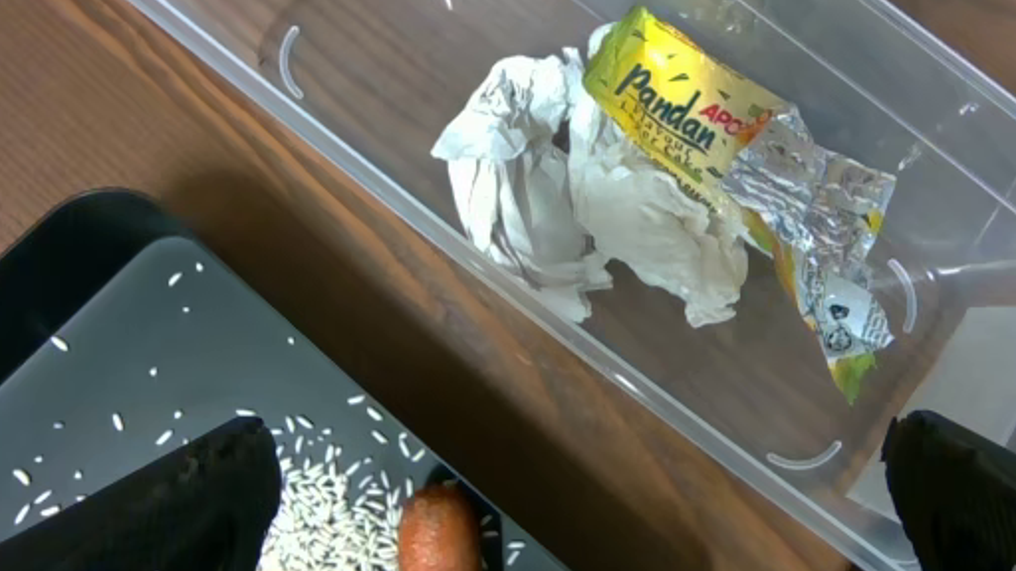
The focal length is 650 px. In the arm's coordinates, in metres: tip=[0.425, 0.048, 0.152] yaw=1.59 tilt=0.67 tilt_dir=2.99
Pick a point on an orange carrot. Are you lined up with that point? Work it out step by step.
Orange carrot: at (439, 538)
Going straight down, the gripper lands at: (520, 389)
Gap right in the image ≈ -0.027 m
Gap up in the image ≈ -0.046 m
Image right, in the arm's axes = (cos(yaw), sin(yaw)) = (cos(1.59), sin(1.59)) = (-0.019, 1.000)
Image up, in the arm's axes = (-sin(yaw), cos(yaw)) = (-1.000, -0.019)
Move = gap right * image right + gap up * image up = -0.027 * (-0.019, 1.000) + (-0.046) * (-1.000, -0.019) = (0.047, -0.026) m
Target = tip + move = (0.425, 0.048) + (0.047, -0.026) = (0.472, 0.022) m
Length of the move = sqrt(0.047^2 + (-0.026)^2) = 0.054 m
Lined up (within 0.02 m)? 0.054 >= 0.02, so no
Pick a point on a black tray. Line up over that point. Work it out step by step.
Black tray: at (58, 320)
Going straight down, the gripper lands at: (520, 389)
Gap right in the image ≈ -0.171 m
Gap up in the image ≈ 0.023 m
Image right, in the arm's axes = (cos(yaw), sin(yaw)) = (cos(1.59), sin(1.59)) = (-0.019, 1.000)
Image up, in the arm's axes = (-sin(yaw), cos(yaw)) = (-1.000, -0.019)
Move = gap right * image right + gap up * image up = -0.171 * (-0.019, 1.000) + 0.023 * (-1.000, -0.019) = (-0.020, -0.171) m
Target = tip + move = (0.425, 0.048) + (-0.020, -0.171) = (0.405, -0.123) m
Length of the move = sqrt((-0.020)^2 + (-0.171)^2) = 0.172 m
Lined up before moving (within 0.02 m)? 0.172 >= 0.02, so no
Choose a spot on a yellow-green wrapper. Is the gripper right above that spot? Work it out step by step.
Yellow-green wrapper: at (703, 112)
Going straight down, the gripper lands at: (520, 389)
Gap right in the image ≈ 0.062 m
Gap up in the image ≈ 0.103 m
Image right, in the arm's axes = (cos(yaw), sin(yaw)) = (cos(1.59), sin(1.59)) = (-0.019, 1.000)
Image up, in the arm's axes = (-sin(yaw), cos(yaw)) = (-1.000, -0.019)
Move = gap right * image right + gap up * image up = 0.062 * (-0.019, 1.000) + 0.103 * (-1.000, -0.019) = (-0.104, 0.060) m
Target = tip + move = (0.425, 0.048) + (-0.104, 0.060) = (0.321, 0.108) m
Length of the move = sqrt((-0.104)^2 + 0.060^2) = 0.120 m
Lined up (within 0.02 m)? 0.120 >= 0.02, so no
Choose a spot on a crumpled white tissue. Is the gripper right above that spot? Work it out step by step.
Crumpled white tissue: at (554, 191)
Going straight down, the gripper lands at: (520, 389)
Gap right in the image ≈ 0.008 m
Gap up in the image ≈ 0.073 m
Image right, in the arm's axes = (cos(yaw), sin(yaw)) = (cos(1.59), sin(1.59)) = (-0.019, 1.000)
Image up, in the arm's axes = (-sin(yaw), cos(yaw)) = (-1.000, -0.019)
Move = gap right * image right + gap up * image up = 0.008 * (-0.019, 1.000) + 0.073 * (-1.000, -0.019) = (-0.073, 0.007) m
Target = tip + move = (0.425, 0.048) + (-0.073, 0.007) = (0.352, 0.055) m
Length of the move = sqrt((-0.073)^2 + 0.007^2) = 0.073 m
Lined up (within 0.02 m)? 0.073 >= 0.02, so no
